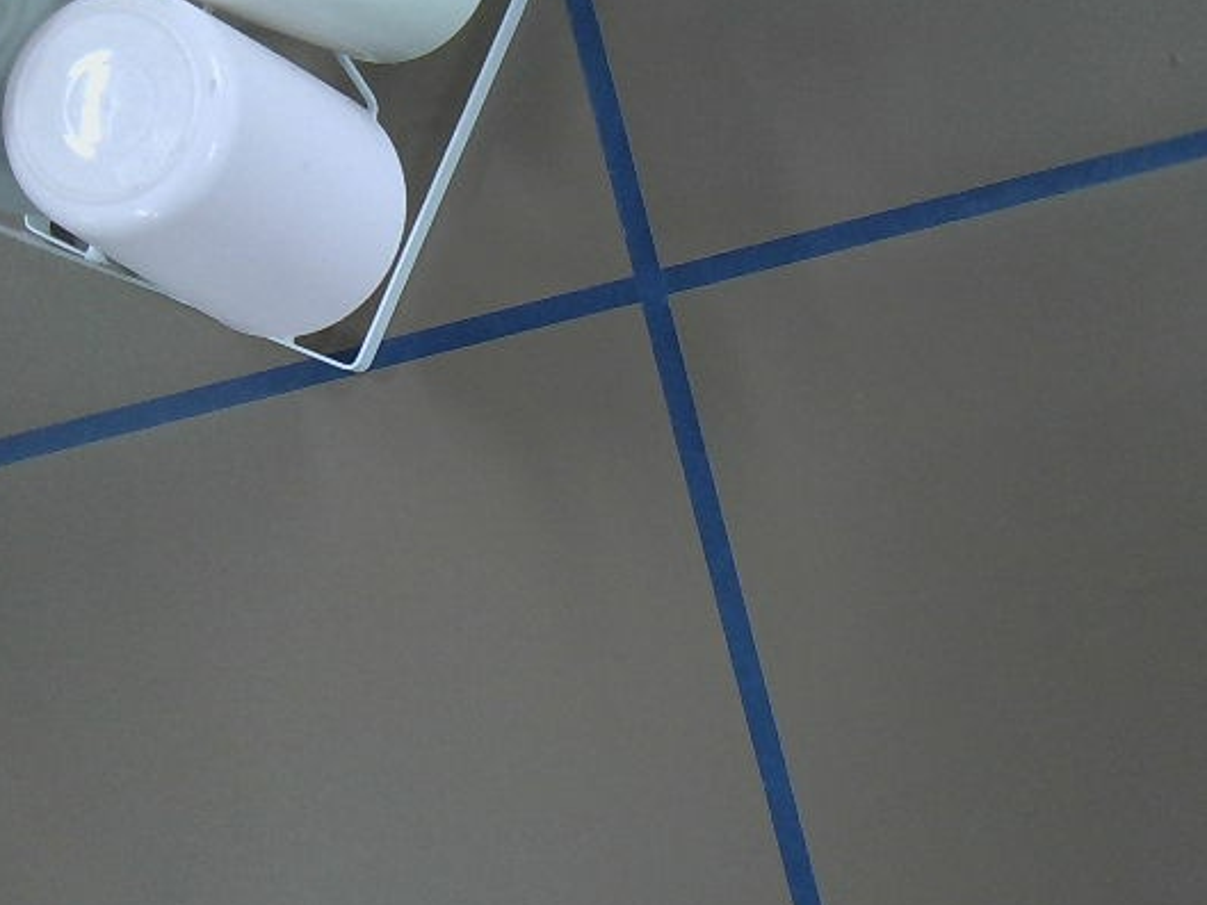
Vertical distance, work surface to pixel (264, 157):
147 millimeters
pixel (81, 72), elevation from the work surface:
160 millimeters
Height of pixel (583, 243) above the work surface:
0 millimeters
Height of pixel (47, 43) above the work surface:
158 millimeters
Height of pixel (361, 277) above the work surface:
95 millimeters
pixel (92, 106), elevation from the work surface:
160 millimeters
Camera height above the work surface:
390 millimeters
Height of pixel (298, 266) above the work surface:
118 millimeters
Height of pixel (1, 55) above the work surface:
152 millimeters
